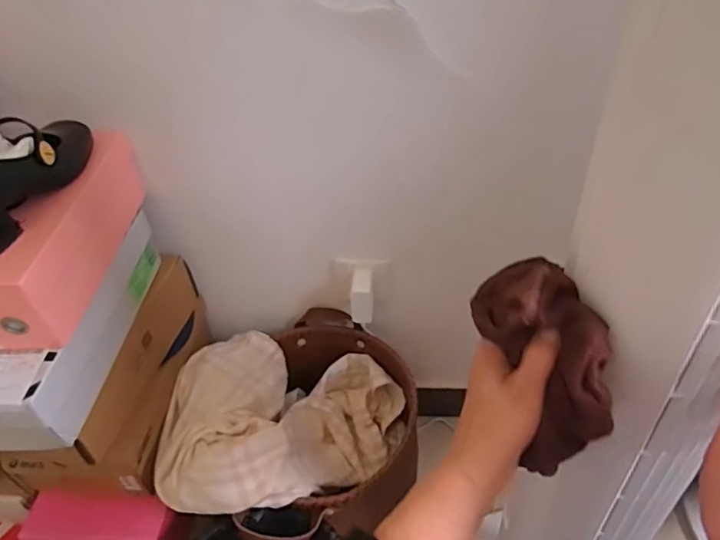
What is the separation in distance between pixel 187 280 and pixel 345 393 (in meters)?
0.336

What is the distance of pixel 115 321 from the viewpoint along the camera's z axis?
0.692 m

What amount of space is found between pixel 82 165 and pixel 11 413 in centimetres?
29.0

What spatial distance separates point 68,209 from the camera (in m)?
0.611

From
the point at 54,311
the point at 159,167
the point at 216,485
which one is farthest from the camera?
the point at 159,167

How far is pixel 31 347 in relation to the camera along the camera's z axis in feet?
1.921

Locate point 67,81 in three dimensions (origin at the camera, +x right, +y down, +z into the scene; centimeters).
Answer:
(-36.4, -23.4, 69.1)

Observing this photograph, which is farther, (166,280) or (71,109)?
(166,280)

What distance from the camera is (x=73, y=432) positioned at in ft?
1.977

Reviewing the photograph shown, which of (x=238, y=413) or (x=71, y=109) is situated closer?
(x=71, y=109)

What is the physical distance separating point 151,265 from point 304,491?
377 millimetres

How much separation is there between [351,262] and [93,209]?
0.363 meters

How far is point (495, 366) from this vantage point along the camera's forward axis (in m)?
0.377

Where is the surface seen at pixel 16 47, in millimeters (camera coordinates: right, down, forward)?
(-409, -266, 661)

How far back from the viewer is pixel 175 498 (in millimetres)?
720

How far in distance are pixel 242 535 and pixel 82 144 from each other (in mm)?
523

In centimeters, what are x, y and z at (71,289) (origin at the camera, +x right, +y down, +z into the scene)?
(-31.3, 2.1, 60.3)

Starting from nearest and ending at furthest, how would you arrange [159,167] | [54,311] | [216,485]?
[54,311] → [216,485] → [159,167]

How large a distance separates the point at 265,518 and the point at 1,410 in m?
0.339

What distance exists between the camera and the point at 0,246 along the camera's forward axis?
582 mm

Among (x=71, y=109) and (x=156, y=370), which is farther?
(x=156, y=370)

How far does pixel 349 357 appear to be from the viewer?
948mm

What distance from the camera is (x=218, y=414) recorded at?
2.601 ft
